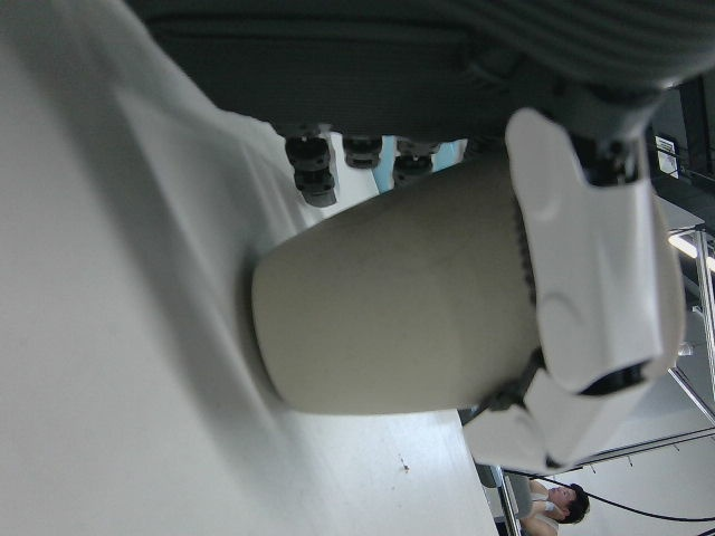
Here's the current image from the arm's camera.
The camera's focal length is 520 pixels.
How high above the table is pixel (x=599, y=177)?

Its height is 3 inches.

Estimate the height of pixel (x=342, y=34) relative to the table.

It's 2 inches up.

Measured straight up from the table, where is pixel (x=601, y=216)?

It's 3 inches up.

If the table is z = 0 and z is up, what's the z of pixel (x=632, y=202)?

Its height is 4 inches.

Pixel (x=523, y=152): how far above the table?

It's 3 inches up.

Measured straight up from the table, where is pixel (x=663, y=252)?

Its height is 4 inches.

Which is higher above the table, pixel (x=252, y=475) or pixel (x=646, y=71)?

It's pixel (x=646, y=71).

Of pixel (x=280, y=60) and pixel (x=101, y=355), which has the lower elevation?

Pixel (x=101, y=355) is lower.

